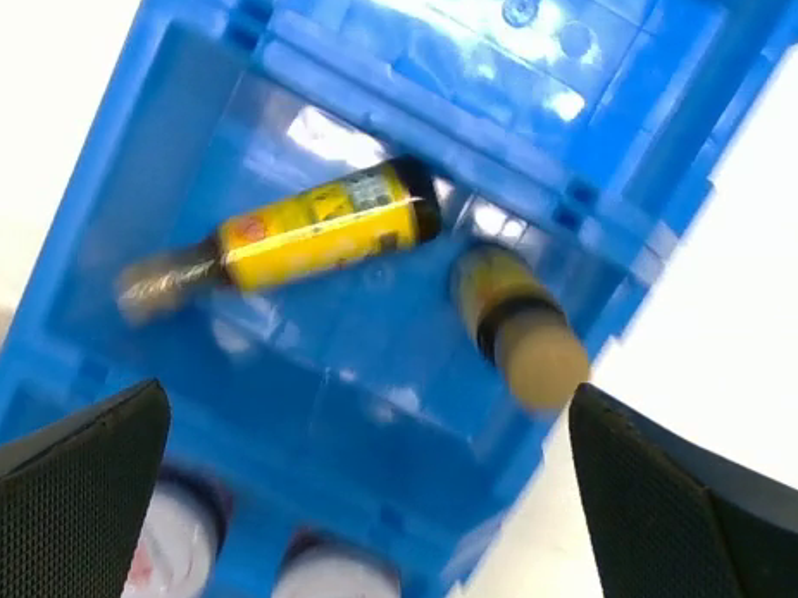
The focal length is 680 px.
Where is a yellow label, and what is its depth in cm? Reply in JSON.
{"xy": [354, 218], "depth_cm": 30.9}
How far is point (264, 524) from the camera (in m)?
0.403
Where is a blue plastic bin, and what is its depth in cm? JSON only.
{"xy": [573, 52], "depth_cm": 33.9}
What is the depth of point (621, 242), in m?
0.255
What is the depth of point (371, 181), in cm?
31.5
